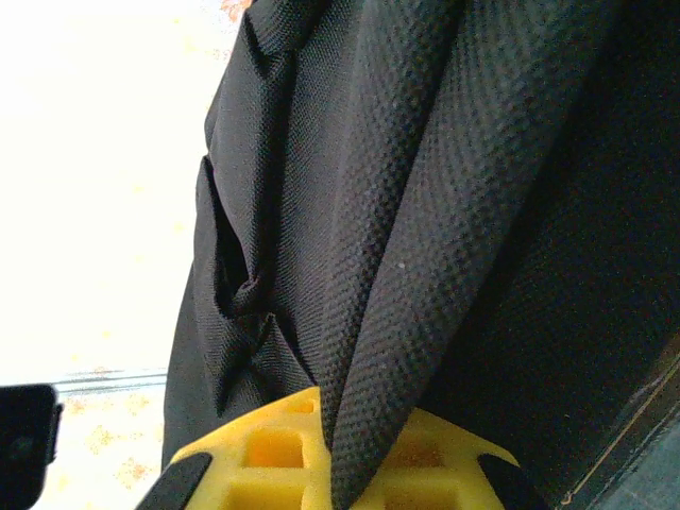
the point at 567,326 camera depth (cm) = 8.6
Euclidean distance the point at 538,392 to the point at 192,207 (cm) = 63.9
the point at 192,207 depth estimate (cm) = 65.5
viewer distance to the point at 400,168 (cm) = 6.3
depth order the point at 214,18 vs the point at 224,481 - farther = point at 214,18
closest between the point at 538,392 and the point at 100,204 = point at 538,392
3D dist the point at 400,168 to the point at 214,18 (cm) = 51.8
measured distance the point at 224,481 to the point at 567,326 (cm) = 7.2
